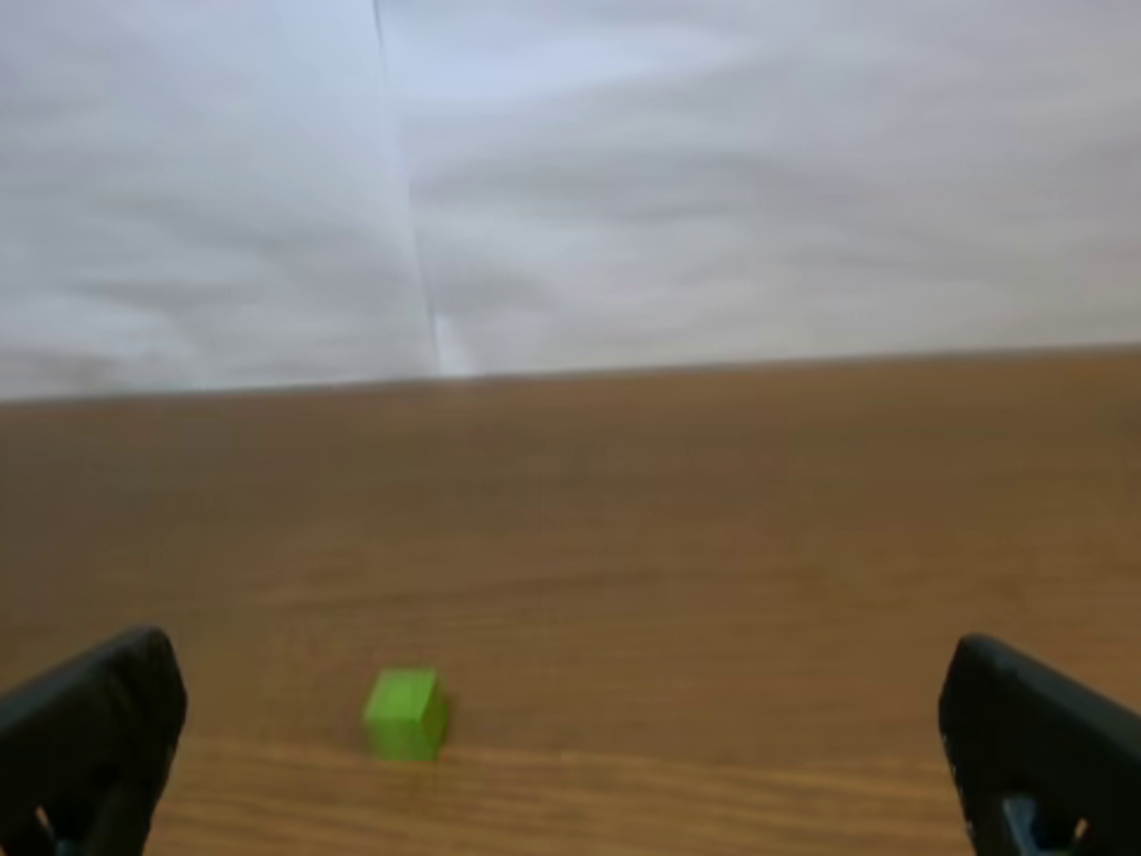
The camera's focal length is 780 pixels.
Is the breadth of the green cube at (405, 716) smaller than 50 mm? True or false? true
